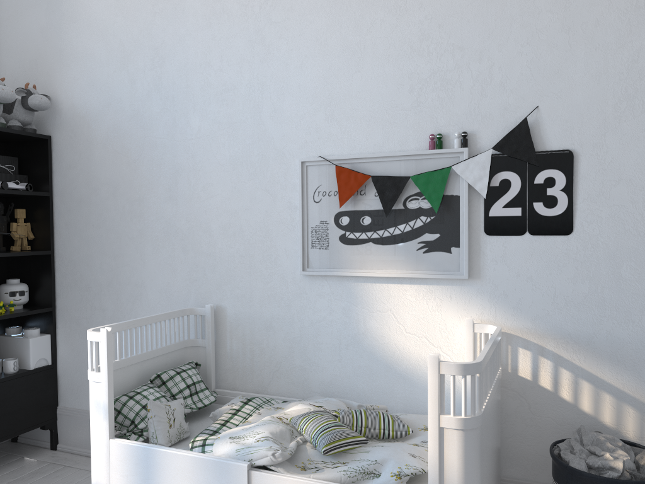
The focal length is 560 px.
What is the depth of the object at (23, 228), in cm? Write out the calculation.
Edges: (21, 208), (22, 251)
True span ≈ 22.2 cm
Span in the image = √((22 − 21)² + (251 − 208)²) = 43 px
Depth = focal length × true span ÷ span in the image = 560 × 22.2 ÷ 43 = 289.1 cm
